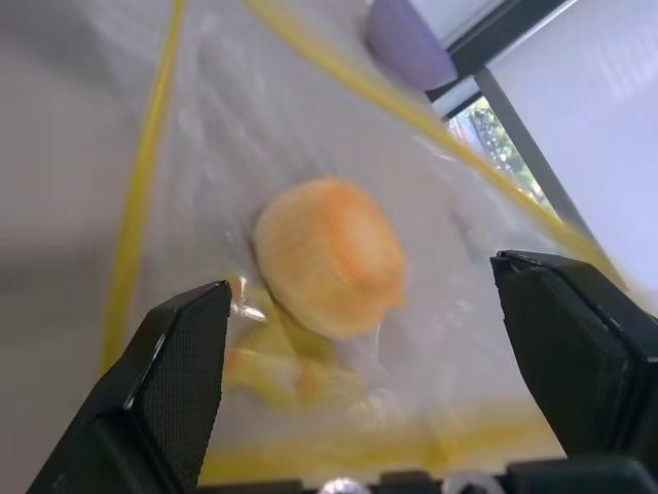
- Checking: how far is pixel (x=369, y=361) from my camera right now? (Unit: cm) Number only.
= 18.4
- Checking: how far is pixel (x=461, y=100) from my camera right now? (Unit: cm) Number only.
= 74.7
- Checking: how far is pixel (x=477, y=238) from my camera right now? (Unit: cm) Number only.
= 37.0
- Checking: how far is pixel (x=517, y=337) from my camera right now? (Unit: cm) Number only.
= 8.6
- Checking: how far is pixel (x=614, y=42) from my camera right now? (Unit: cm) Number only.
= 59.9
